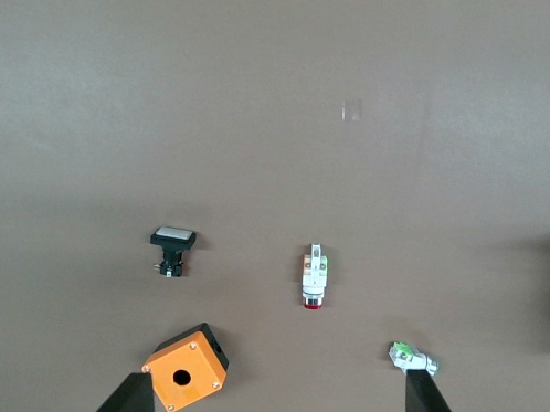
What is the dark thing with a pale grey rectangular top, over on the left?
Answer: A small black component, possibly a switch or button
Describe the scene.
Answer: A few small parts are spread out on a plain grey-brown surface, including a box-shaped housing and some small components that look electrical. Two dark gripper fingers reach in from the bottom edge, and most of the upper part of the surface is empty.
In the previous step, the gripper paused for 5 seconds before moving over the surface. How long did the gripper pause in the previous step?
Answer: 5 seconds
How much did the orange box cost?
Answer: The photo can't show what it cost.
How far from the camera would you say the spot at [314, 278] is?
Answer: 0.538 metres
